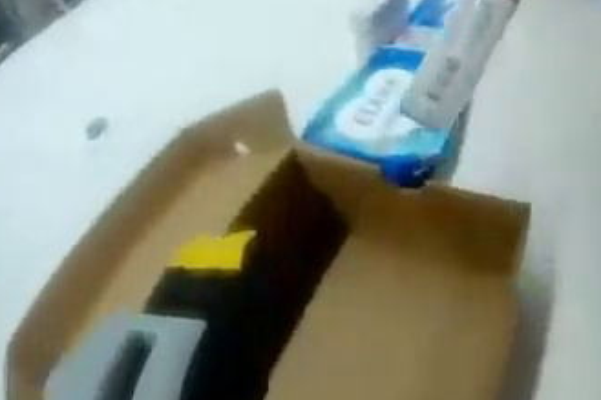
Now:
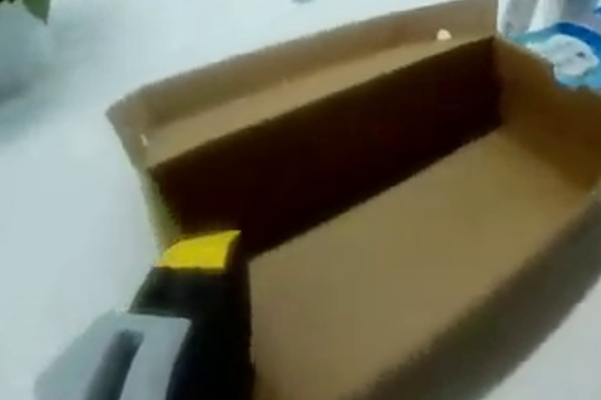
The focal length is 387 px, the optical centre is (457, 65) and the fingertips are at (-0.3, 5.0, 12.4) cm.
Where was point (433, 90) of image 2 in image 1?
[262, 237]
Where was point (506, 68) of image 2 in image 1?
[327, 184]
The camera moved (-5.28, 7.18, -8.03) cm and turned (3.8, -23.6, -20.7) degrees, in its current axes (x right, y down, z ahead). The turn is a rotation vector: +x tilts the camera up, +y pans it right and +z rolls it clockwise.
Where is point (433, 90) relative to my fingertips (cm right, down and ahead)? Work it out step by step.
Match in image 1: (262, 237)
Lens distortion: too large to triangulate
Depth by eye ≈ 30.3 cm
Right of the camera = (x − centre x) × depth / focal length = (433 − 457) × 30.3 / 387 = -1.9 cm
Down from the camera = (y − centre y) × depth / focal length = (90 − 65) × 30.3 / 387 = 2.0 cm
From the fingertips = (right, down, depth) − fingertips = (-1.9, 2.0, 30.3) − (-0.3, 5.0, 12.4) = (-1.6, -3.0, 17.9) cm
Would the fingertips close on that exact spot? no
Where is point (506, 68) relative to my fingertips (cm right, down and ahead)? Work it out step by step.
Match in image 1: (327, 184)
Lens distortion: large, but it has little effect on this depth
Corrected for the turn = (327, 184) rotated by (-3.8, 23.6, 20.7) degrees = (451, 180)
Shift in y = 180 − 68 = 112 px
Pixels from centre = 180 − 65 = 115 px
Depth = (focal length × move down − pixels from centre × move ahead) / shift = (387 × 7.18 − 115 × (-8.03)) / 112 = (2778.66 − (-923.45)) / 112 = 3702.11 / 112 = 33.1 cm
Right of the camera = (x − centre x) × depth / focal length = (506 − 457) × 33.1 / 387 = 4.2 cm
Down from the camera = (y − centre y) × depth / focal length = (68 − 65) × 33.1 / 387 = 0.3 cm
From the fingertips = (right, down, depth) − fingertips = (4.2, 0.3, 33.1) − (-0.3, 5.0, 12.4) = (4.5, -4.7, 20.7) cm
Would the fingertips close on that exact spot? no
